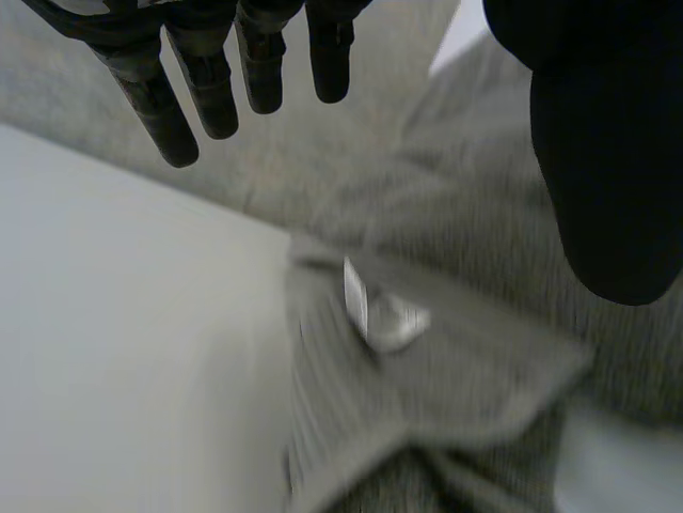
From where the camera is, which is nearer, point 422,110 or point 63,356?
point 63,356

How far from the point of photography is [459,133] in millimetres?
328

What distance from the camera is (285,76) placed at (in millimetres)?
448

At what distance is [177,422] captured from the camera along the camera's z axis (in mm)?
262

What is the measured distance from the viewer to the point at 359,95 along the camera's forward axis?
46.8 centimetres

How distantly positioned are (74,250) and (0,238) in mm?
46

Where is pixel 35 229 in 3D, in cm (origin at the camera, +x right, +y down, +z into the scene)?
(-23.7, -2.4, 32.1)

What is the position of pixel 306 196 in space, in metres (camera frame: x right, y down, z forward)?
(-0.042, -0.075, 0.494)

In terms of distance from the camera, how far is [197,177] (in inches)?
18.34

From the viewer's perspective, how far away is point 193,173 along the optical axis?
0.463m

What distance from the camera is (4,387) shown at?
233mm

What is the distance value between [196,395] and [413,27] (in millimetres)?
424

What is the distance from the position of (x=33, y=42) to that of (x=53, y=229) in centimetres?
20.9

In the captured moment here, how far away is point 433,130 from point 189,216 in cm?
25.2

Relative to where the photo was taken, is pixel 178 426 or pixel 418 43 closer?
pixel 178 426

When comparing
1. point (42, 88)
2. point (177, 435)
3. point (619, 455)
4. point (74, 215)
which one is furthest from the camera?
point (42, 88)

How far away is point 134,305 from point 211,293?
6.4cm

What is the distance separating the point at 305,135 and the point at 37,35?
271 mm

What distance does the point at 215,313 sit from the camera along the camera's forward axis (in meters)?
0.340

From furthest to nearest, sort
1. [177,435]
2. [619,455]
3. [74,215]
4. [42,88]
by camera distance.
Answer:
[42,88]
[74,215]
[177,435]
[619,455]

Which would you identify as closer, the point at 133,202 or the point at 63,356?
the point at 63,356

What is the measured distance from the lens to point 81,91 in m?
0.419

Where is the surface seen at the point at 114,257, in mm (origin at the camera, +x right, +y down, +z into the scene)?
(-185, -2, 338)
